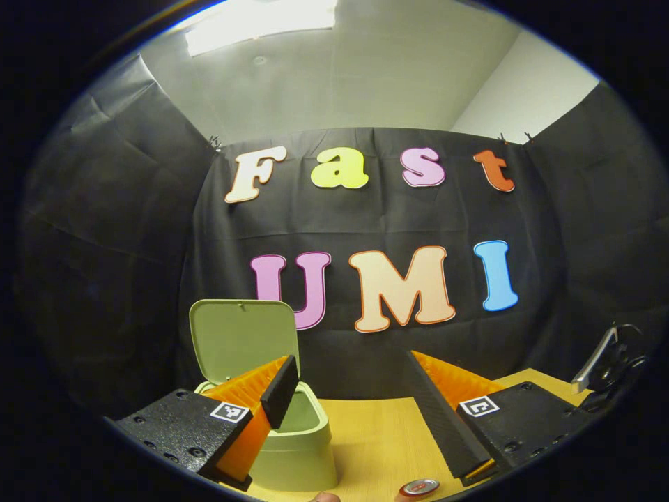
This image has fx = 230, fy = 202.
(1) If I'm looking through this camera, how far away is the point at (390, 155)?
Solution: 32.0 in
(2) What's the as-the-crow-flies distance from the point at (265, 224) to the point at (390, 155)?
Solution: 23.0 in
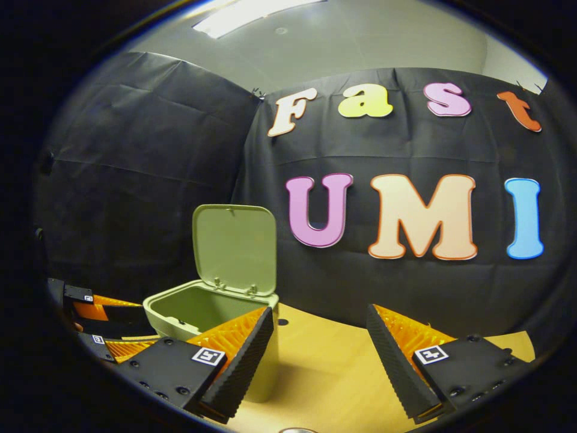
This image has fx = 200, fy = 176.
(3) If I'm looking through this camera, how far away is the bin at (204, 316)?
Solution: 14.6 in
(4) What's the as-the-crow-flies distance from the desktop at (322, 367) to the bin at (204, 316)?
Solution: 13.8 in
